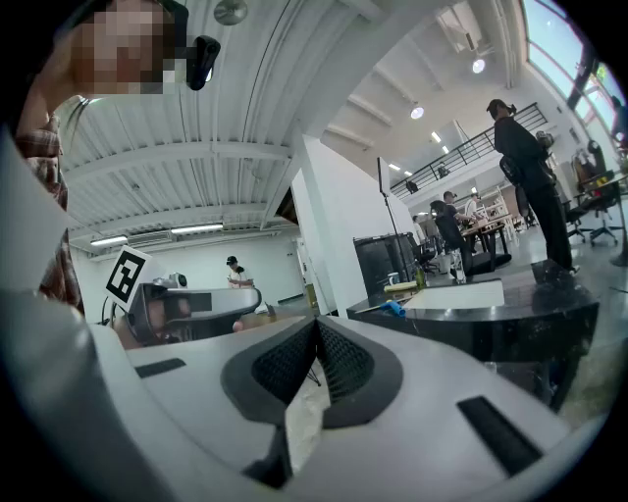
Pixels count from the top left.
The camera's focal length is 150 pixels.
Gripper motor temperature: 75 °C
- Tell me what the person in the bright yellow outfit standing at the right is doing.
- Standing, but their outfit is black, not yellow.
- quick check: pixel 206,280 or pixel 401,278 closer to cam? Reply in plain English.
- Pixel 401,278 is the nearer one.
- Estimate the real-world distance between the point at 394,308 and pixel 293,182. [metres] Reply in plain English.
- Close to 2.48 m.
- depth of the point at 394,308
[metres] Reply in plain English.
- Somewhere near 0.57 m.
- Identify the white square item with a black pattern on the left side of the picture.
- It is a square printed marker, like a fiducial tag.
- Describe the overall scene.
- This is a fisheye view of a bright indoor workspace with white walls and a white beamed ceiling, seen from just behind a pale gripper with dark textured fingers. Several people are standing or sitting around the room, and there are tables and office chairs on the right. A railing runs along an upper level, and large windows let in daylight at the top right.
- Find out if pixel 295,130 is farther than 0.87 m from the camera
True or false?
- True
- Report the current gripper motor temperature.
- The gripper motor temperature is 75 °C.
